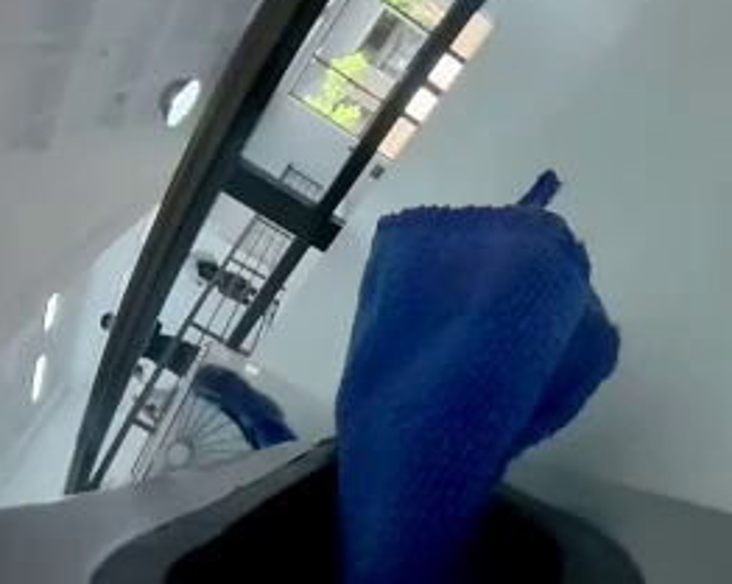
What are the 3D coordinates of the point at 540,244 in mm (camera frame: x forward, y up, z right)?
(86, 10, 37)

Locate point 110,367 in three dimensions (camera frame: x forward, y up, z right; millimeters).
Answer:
(944, -192, -616)

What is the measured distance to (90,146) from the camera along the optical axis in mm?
4809

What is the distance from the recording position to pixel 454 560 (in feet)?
0.267

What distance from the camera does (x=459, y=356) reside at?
84mm

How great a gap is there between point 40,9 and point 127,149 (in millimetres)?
2343

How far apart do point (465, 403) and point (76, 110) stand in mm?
6112

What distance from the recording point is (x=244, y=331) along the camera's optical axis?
34.23 inches

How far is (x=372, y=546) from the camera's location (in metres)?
0.083

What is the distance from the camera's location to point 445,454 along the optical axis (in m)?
0.081

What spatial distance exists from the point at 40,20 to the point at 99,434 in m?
4.436

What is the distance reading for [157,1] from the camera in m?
4.415

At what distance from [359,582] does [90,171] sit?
6.007 metres

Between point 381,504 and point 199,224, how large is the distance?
722 mm

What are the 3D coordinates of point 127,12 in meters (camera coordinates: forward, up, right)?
(4.108, 3.314, -2.946)

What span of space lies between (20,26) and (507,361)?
5.121 meters

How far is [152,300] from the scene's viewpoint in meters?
0.812

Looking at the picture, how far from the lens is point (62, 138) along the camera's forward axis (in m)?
4.479
